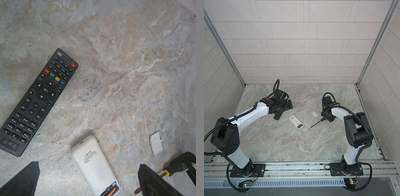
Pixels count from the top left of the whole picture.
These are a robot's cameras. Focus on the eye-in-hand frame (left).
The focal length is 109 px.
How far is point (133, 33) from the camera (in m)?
0.261
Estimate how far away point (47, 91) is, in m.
0.182
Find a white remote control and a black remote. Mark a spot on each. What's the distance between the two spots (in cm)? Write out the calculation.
White remote control: pixel (94, 167), depth ≈ 20.9 cm
Black remote: pixel (34, 102), depth ≈ 17.8 cm
Gap across the image ≈ 15.2 cm
Depth gap = 20.9 - 17.8 = 3.1 cm
Total distance = sqrt(gap across the image^2 + depth gap^2) = sqrt(15.2^2 + 3.1^2) = 15.5 cm
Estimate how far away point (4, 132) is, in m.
0.162
